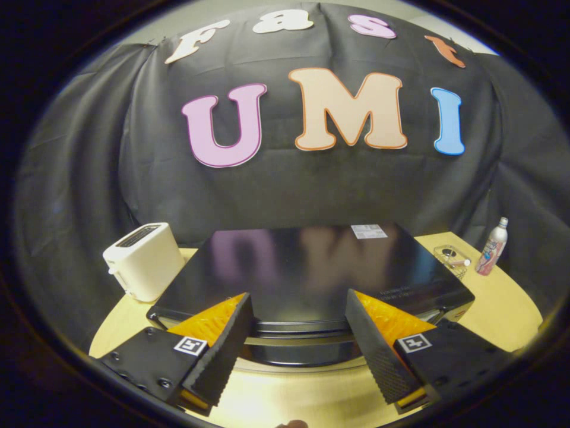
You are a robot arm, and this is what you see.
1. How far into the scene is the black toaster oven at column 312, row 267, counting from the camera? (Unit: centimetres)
The camera is 20.6 cm from the black toaster oven at column 312, row 267.
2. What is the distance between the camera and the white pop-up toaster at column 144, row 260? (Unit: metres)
0.349 m from the camera.
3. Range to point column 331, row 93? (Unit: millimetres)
454 mm, roughly.
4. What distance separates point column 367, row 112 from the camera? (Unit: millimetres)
Close to 467 mm.
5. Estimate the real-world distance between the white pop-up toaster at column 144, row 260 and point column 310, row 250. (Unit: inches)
15.0 in or so.
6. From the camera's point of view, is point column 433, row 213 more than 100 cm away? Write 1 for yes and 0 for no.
0
